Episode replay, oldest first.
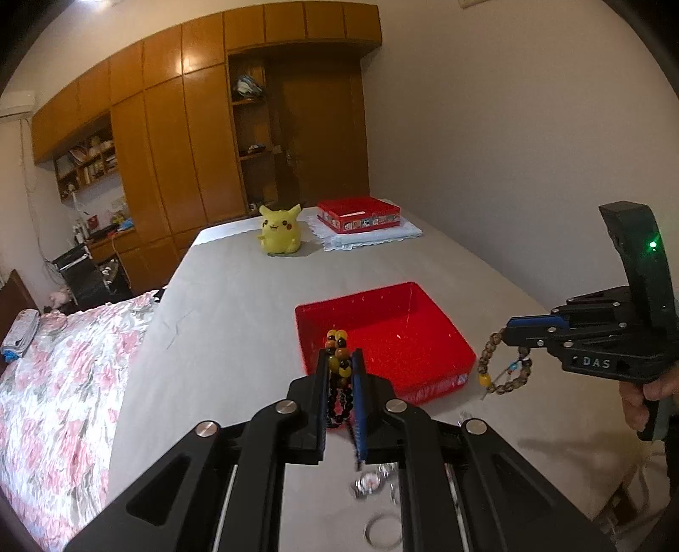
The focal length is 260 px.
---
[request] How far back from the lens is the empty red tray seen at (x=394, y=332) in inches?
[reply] Roughly 19.9 in
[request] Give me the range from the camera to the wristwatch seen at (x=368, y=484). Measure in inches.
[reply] Roughly 10.3 in
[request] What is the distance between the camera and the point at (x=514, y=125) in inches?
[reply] Roughly 32.3 in
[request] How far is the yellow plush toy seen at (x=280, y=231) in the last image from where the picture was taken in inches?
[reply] Roughly 29.9 in
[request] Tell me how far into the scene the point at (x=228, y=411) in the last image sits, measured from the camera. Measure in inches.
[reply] Roughly 14.5 in
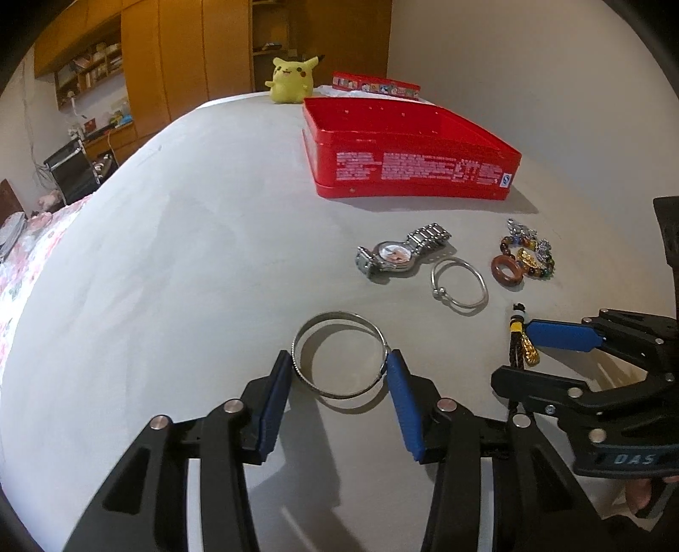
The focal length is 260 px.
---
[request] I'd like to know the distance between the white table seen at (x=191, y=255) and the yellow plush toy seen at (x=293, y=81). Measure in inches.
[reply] Roughly 25.9 in
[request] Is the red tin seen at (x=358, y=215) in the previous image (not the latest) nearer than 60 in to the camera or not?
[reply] Yes
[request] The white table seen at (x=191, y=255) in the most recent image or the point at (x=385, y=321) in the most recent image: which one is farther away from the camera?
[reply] The white table seen at (x=191, y=255) in the most recent image
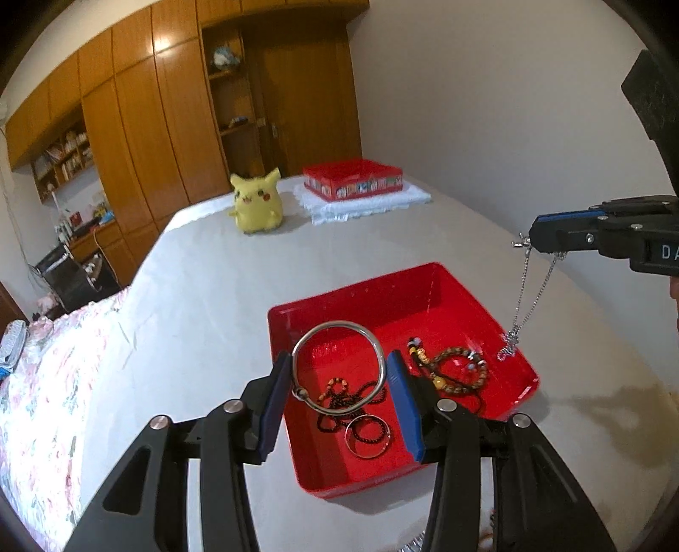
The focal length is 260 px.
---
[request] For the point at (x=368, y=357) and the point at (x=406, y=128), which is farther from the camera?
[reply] The point at (x=406, y=128)
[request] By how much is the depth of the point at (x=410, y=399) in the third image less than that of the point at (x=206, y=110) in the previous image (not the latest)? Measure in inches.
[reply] 22.7 in
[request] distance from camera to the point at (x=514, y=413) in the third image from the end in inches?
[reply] Roughly 12.4 in
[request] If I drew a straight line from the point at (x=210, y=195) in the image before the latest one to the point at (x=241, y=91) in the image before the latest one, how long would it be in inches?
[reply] Roughly 80.6 in
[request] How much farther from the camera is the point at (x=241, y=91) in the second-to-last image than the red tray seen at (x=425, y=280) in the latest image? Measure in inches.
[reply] 45.4 in
